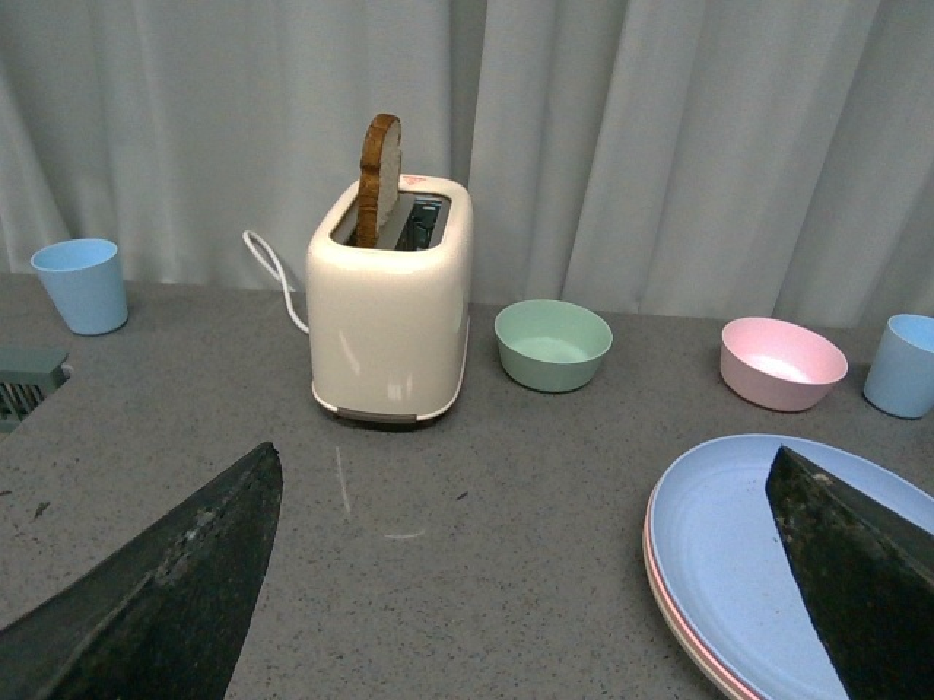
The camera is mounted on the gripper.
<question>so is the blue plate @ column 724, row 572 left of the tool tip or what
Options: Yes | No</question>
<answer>No</answer>
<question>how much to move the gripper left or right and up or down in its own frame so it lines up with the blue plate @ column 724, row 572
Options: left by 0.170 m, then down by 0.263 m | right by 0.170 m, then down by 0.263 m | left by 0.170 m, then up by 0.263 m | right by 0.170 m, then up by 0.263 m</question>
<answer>right by 0.170 m, then down by 0.263 m</answer>
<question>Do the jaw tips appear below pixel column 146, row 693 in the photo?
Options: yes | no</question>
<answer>no</answer>
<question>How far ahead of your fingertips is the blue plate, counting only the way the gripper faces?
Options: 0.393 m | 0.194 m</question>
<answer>0.194 m</answer>
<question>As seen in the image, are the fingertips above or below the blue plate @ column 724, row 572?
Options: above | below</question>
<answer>above</answer>
